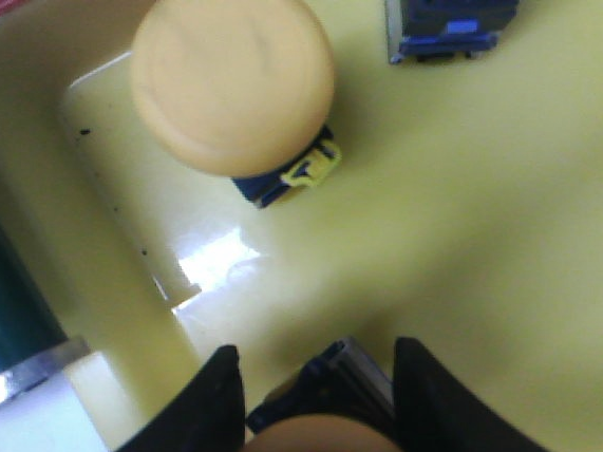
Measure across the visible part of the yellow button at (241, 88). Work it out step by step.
True size ≈ 3.7 cm
Edges: (132, 88), (333, 88)
Apparent size = 333 - 132 = 201 px
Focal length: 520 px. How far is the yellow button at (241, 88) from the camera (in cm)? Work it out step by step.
Distance = focal length × true size / apparent size = 520 × 3.7 / 201 = 9.6 cm
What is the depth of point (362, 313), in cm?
17.3
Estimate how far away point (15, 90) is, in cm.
15.5
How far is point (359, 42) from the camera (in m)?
0.173
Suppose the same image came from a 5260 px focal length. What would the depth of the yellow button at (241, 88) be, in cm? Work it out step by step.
Distance = focal length × true size / apparent size = 5260 × 3.7 / 201 = 96.8 cm
